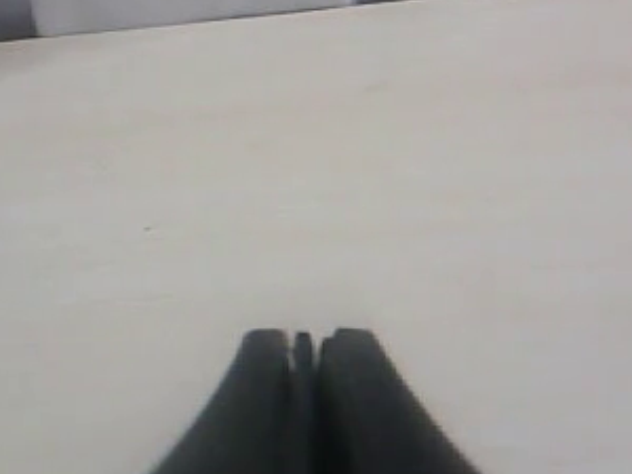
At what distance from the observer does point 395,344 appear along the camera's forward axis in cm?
41.7

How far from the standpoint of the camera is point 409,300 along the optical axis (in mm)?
437

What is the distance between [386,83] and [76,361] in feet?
0.832

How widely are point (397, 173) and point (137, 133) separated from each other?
0.152m

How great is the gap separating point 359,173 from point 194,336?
13.3cm

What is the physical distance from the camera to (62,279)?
47.2 cm

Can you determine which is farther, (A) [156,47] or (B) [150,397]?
(A) [156,47]

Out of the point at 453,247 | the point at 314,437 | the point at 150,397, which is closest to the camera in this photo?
the point at 314,437

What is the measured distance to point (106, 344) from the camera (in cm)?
43.4

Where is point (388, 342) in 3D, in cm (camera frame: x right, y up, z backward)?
(2.9, -4.2, -41.9)

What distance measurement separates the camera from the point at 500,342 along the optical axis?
41.2cm

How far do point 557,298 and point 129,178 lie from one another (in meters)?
0.229

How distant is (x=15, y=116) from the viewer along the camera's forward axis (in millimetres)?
600

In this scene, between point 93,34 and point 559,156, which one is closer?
point 559,156

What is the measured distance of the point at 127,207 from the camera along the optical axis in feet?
1.685

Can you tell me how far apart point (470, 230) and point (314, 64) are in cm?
19.1

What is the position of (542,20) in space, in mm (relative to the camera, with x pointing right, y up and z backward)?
(140, 134, -634)

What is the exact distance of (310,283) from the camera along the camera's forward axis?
452 millimetres

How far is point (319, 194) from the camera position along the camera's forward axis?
1.659 ft

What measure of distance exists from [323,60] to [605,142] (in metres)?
0.184

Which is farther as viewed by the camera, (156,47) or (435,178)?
(156,47)

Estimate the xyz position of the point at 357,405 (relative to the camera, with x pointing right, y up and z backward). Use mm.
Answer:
(4, -16, -98)

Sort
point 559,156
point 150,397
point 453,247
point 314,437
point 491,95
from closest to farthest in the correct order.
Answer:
point 314,437
point 150,397
point 453,247
point 559,156
point 491,95
